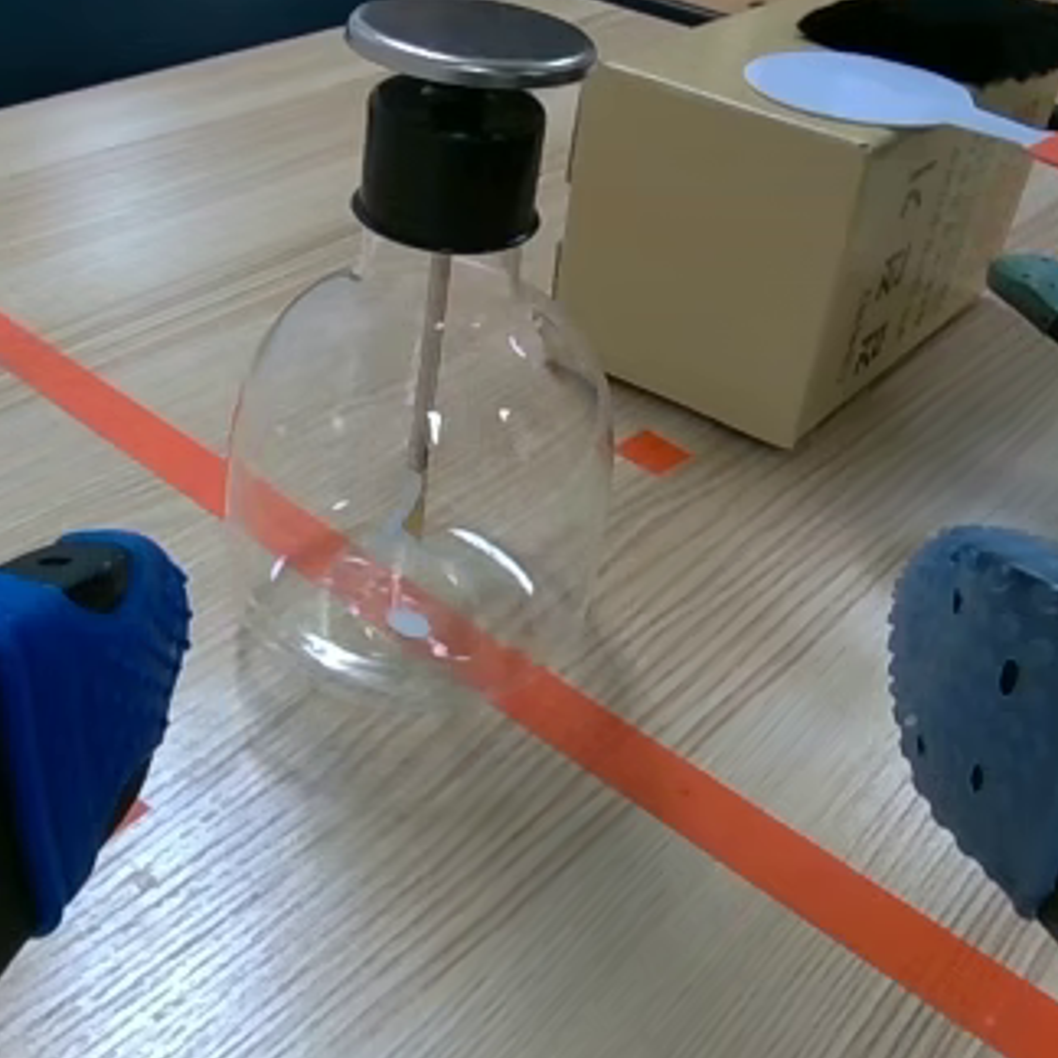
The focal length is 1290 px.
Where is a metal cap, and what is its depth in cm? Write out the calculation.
Position in the image: (475, 44)
Opposite edges: (347, 27), (597, 57)
Size in pixels = √((597 - 347)² + (57 - 27)²) = 252 px
Real size ≈ 4.9 cm
Depth = focal length × real size / size in pixels = 1290 × 4.9 / 252 = 25.1 cm
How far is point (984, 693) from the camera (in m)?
0.110
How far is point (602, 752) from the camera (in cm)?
31.3
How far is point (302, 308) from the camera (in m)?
0.295
